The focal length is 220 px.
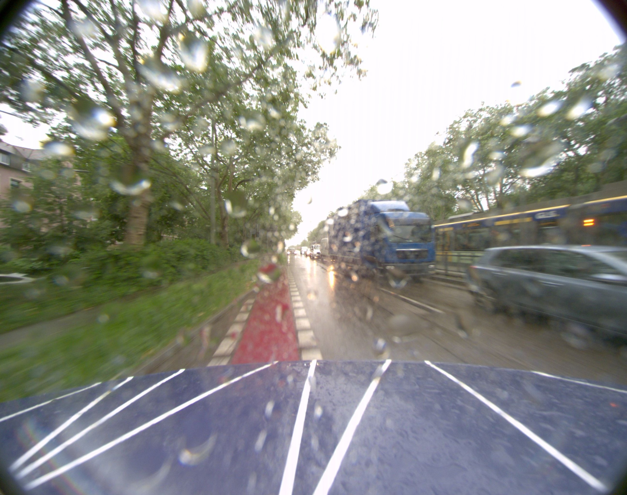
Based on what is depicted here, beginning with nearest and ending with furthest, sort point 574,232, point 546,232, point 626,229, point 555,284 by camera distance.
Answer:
point 555,284 → point 626,229 → point 574,232 → point 546,232

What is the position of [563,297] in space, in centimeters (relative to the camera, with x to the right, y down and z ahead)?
(394, 75, 349)

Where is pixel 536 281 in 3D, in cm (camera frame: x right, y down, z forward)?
(402, 57, 400)

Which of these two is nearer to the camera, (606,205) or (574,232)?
(606,205)

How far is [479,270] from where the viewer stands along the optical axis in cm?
516

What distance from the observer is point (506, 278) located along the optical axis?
176 inches

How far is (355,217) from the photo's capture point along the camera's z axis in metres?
11.3

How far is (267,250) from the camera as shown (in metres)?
63.1

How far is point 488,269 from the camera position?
494 centimetres

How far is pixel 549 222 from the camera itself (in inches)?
333

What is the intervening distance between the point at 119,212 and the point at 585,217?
3329cm

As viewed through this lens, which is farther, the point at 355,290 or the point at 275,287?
the point at 275,287

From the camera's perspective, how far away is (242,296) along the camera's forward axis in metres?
7.22

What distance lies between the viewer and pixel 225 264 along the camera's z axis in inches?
731

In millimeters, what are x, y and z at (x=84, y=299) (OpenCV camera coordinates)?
(-5989, 1286, 5727)

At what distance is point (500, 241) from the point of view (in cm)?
1060

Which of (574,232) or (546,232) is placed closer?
(574,232)

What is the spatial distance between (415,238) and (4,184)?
136 ft

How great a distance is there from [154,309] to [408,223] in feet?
28.1

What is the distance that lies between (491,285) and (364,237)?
6.23 m

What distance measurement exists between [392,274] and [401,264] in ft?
1.74

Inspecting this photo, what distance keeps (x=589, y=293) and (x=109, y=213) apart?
108 ft

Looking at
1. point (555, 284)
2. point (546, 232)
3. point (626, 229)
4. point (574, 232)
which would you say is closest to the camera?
point (555, 284)
